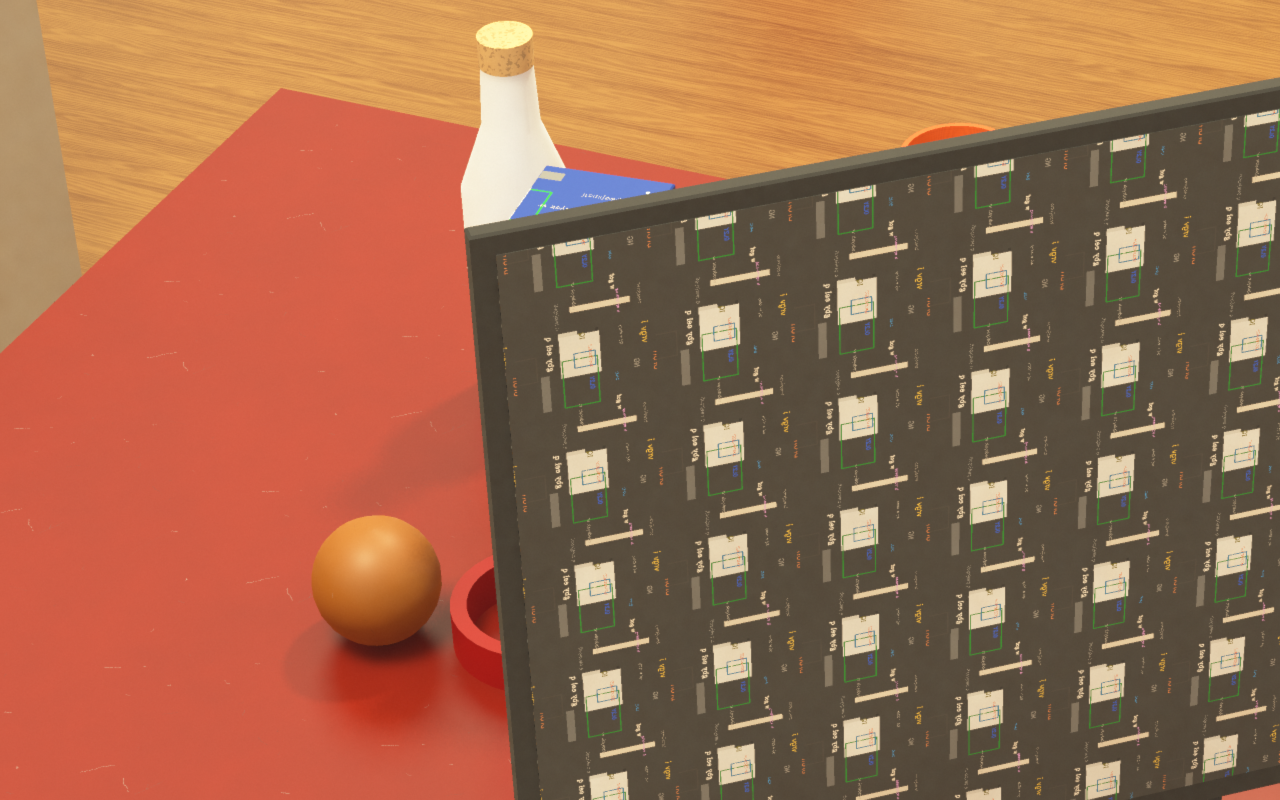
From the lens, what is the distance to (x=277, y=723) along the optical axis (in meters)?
1.73

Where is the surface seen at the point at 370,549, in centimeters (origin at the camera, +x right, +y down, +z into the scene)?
(-13.6, 7.5, 173.7)

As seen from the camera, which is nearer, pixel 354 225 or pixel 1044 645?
pixel 1044 645

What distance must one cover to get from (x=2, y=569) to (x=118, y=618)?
8.2 cm

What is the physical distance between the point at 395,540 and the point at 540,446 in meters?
0.49

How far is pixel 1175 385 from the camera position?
132.5cm

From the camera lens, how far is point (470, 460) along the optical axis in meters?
1.91

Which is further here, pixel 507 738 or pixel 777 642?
pixel 507 738

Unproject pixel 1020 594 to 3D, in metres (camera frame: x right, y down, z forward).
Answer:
(0.150, 0.077, 1.363)

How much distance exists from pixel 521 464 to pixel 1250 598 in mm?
326

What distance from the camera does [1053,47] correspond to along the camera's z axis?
4.03m

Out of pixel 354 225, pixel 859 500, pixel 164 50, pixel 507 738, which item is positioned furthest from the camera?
pixel 164 50

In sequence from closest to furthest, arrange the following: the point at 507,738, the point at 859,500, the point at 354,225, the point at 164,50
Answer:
1. the point at 859,500
2. the point at 507,738
3. the point at 354,225
4. the point at 164,50

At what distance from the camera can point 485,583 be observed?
1.79 metres

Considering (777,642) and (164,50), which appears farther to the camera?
(164,50)

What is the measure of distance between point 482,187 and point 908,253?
62.8cm

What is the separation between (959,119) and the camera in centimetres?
390.2

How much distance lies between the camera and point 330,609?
1745mm

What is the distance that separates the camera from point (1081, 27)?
4062 millimetres

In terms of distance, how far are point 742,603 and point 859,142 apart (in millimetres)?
2578

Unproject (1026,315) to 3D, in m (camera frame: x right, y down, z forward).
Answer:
(0.144, -0.032, 1.287)

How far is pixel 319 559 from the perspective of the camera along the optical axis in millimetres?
1752

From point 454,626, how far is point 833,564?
0.46 meters
